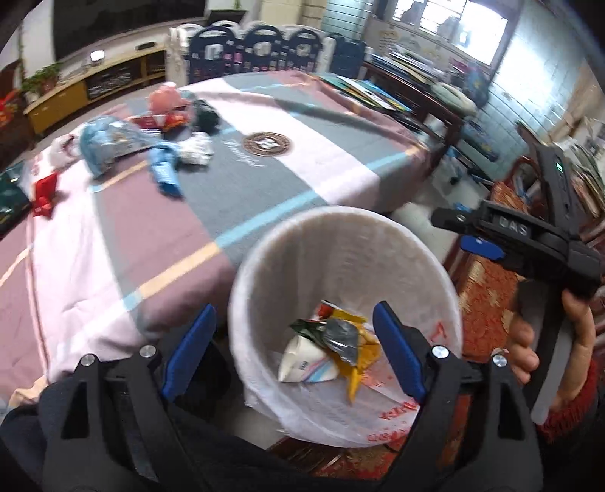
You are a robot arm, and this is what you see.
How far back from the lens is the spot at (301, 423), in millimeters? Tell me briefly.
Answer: The depth is 153 millimetres.
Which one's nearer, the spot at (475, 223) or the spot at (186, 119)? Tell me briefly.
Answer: It looks like the spot at (475, 223) is nearer.
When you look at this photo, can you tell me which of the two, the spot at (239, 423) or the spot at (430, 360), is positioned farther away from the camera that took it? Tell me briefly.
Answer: The spot at (239, 423) is farther.
